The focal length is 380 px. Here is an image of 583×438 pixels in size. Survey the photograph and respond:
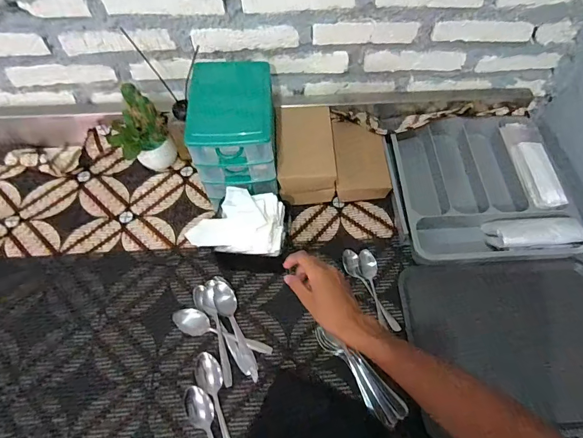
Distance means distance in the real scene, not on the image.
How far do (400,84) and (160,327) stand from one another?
25.99 inches

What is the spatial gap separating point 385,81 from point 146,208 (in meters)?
0.55

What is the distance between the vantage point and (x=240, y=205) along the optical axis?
0.68 metres

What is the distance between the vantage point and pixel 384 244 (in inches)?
28.11

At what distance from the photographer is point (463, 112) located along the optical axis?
0.80 meters

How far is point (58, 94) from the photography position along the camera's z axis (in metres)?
0.80

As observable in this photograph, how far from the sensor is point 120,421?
581mm

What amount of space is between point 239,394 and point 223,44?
59.7 cm

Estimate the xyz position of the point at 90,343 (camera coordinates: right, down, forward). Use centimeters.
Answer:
(-32.3, 20.3, 64.5)

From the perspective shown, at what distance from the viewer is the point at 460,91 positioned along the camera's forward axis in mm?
810

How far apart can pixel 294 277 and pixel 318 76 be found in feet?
1.39

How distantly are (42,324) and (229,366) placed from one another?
323mm

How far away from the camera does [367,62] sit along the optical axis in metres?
0.75

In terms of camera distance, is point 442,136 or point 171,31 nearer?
point 171,31

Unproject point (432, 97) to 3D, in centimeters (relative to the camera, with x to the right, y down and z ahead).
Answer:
(31.3, -26.9, 82.2)

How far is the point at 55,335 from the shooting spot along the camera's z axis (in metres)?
0.66

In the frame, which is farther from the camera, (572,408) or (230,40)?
(230,40)

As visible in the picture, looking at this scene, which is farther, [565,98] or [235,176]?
[565,98]

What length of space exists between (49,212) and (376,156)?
660 mm

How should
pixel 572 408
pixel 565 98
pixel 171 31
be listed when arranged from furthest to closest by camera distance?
pixel 565 98
pixel 171 31
pixel 572 408

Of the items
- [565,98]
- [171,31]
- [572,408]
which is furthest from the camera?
[565,98]

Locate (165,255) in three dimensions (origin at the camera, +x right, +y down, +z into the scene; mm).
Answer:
(-228, 67, 722)

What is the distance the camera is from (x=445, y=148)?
792 millimetres
